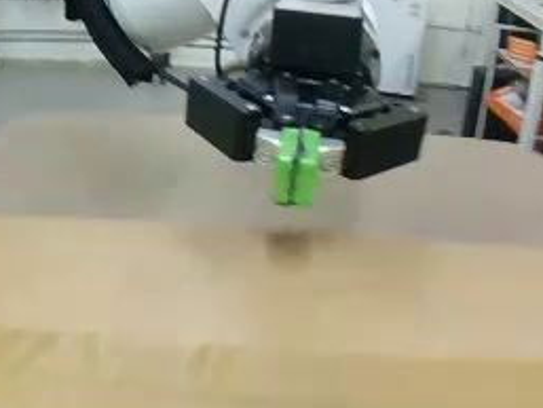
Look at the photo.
As far as I can tell, pixel x=482, y=326 is 0.308 m from the camera.
The box near x=220, y=362 lies at roughly 0.269 m from the camera.
Looking through the camera, pixel x=518, y=115 is about 2.930 m away.
Measured from the camera, pixel x=233, y=172 is 0.681 m away.
Straight-line distance, the box near x=220, y=362 to pixel x=347, y=320: 0.061 m.
As far as I can tell, pixel x=480, y=102 is 3.368 m from the camera.
Of pixel x=347, y=320 and pixel x=77, y=390, the camera is closer to pixel x=77, y=390.
In this image, the depth of pixel x=472, y=392 is roughly 0.268 m.
